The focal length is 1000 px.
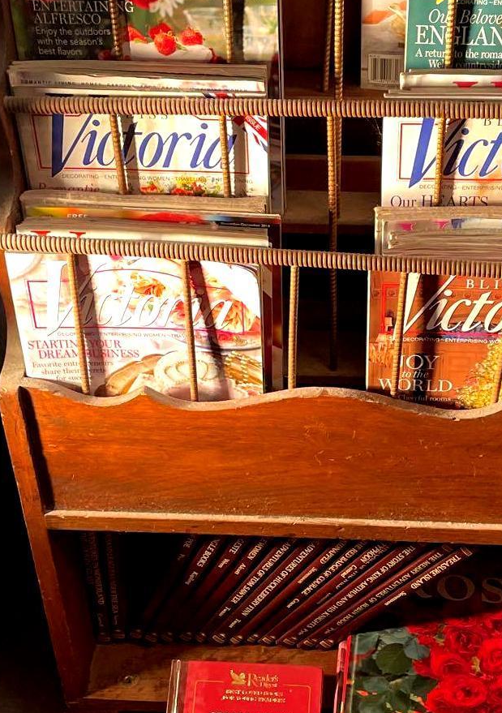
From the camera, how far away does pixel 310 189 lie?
1.23 meters

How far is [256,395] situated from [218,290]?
13cm

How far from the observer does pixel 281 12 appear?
0.99 metres

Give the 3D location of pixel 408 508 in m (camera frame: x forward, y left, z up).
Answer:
(1.17, -0.18, -0.18)

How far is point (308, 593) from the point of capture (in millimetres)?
1375

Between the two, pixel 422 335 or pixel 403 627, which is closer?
pixel 422 335

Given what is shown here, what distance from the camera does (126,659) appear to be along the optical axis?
1.47m

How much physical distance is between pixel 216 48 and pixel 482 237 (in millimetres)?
334

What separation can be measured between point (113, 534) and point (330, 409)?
1.47ft

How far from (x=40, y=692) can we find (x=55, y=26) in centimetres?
105

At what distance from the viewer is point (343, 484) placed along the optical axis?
1.15 meters

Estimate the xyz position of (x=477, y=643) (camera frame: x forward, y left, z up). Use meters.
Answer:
(1.38, -0.31, -0.39)

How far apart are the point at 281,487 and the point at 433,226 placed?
351 mm

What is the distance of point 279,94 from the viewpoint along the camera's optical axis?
3.32 ft

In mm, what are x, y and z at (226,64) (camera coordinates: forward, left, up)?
(1001, 25, 294)

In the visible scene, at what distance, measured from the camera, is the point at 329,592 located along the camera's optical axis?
4.51 ft

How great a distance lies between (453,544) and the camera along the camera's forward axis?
130cm

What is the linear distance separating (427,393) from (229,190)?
1.05 ft

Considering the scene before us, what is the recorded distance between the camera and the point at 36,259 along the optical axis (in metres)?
1.06

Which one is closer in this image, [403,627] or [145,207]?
[145,207]

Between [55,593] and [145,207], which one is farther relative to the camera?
[55,593]
